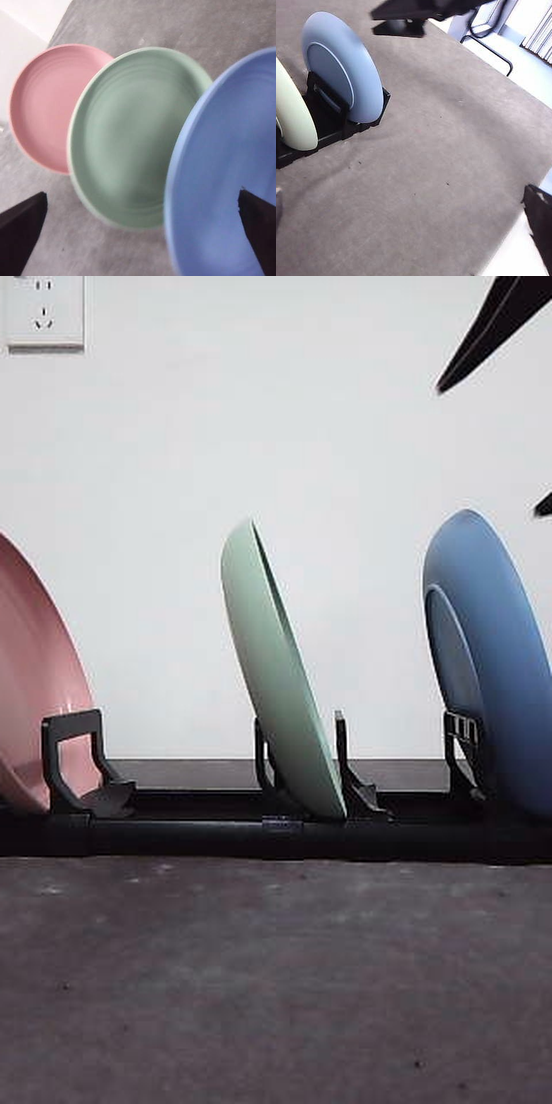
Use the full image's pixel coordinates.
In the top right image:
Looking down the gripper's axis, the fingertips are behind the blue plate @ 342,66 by 14.3 in.
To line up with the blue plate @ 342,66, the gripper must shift left.
